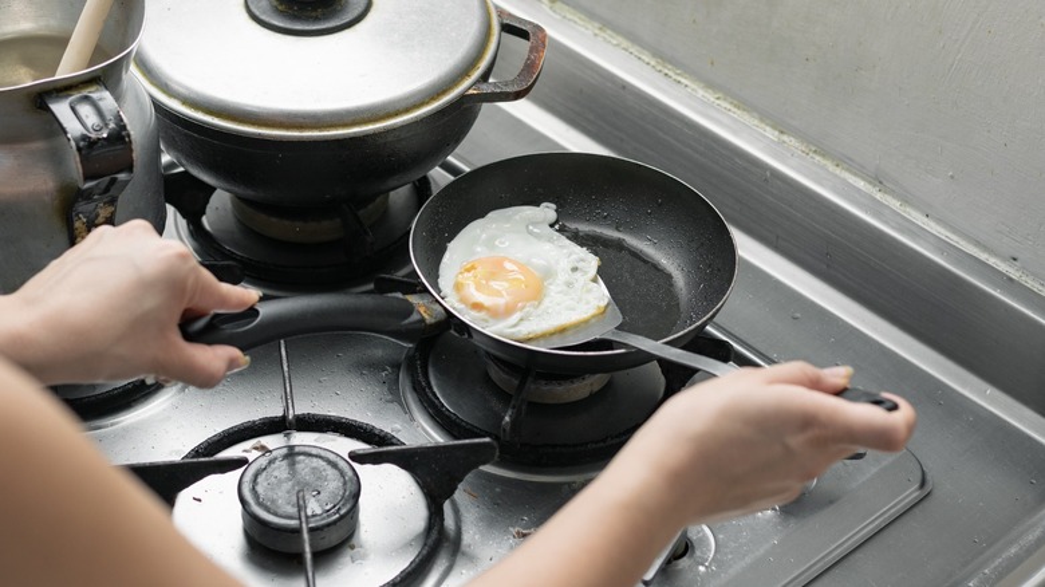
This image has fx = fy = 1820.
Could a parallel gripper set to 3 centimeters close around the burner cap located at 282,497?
No

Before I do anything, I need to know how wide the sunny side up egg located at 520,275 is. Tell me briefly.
Probably around 10.3 centimeters.

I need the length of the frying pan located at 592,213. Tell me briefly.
About 35.5 centimeters, I think.

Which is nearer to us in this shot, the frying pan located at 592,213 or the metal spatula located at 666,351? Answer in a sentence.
The metal spatula is closest.

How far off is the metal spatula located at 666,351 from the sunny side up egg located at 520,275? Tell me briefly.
12.9 centimeters or so.

